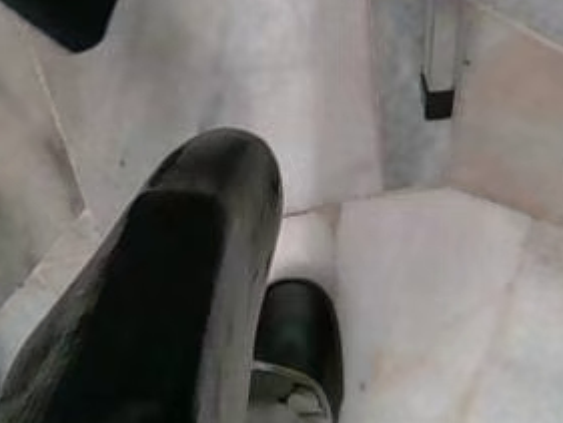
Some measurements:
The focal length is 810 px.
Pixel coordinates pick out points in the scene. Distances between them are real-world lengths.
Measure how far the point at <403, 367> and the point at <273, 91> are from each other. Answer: Roughly 245mm.
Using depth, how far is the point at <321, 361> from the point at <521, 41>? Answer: Roughly 304mm.
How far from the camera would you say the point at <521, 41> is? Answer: Roughly 647mm.
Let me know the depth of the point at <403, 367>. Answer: Roughly 656mm.
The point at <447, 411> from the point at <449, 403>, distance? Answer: Roughly 6mm.
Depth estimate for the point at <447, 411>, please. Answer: Roughly 652mm.
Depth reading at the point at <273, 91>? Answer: Roughly 665mm.
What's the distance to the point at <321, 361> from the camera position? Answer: Roughly 636mm.
